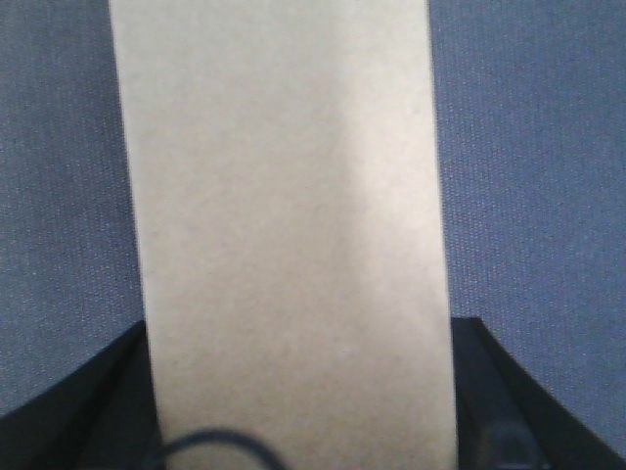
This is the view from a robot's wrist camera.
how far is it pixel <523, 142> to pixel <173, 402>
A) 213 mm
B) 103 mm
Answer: A
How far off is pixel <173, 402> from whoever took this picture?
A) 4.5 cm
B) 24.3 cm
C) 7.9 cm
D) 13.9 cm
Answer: C
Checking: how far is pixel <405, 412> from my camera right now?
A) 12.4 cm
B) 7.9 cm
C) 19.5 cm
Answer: B
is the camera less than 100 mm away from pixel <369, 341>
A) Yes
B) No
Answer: A
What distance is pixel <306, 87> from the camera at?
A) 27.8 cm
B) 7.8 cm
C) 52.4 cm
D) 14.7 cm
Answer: B
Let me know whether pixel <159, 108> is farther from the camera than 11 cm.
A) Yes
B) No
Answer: B
